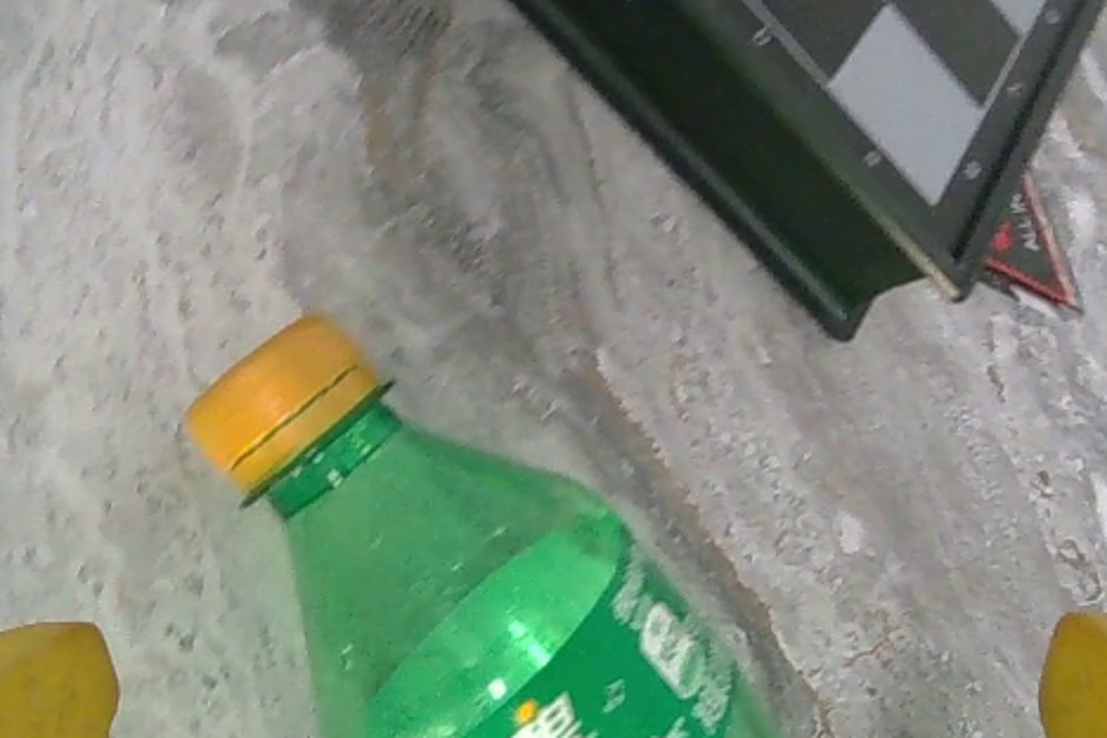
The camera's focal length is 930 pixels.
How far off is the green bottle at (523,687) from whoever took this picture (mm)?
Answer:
133 mm
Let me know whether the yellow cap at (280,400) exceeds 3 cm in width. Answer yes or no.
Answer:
no
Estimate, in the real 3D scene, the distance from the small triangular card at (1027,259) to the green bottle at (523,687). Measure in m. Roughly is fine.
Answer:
0.24 m
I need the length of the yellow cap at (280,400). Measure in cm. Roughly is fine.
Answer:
3 cm
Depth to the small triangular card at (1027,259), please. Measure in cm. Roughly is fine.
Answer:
30 cm
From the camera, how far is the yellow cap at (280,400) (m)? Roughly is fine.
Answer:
0.14 m
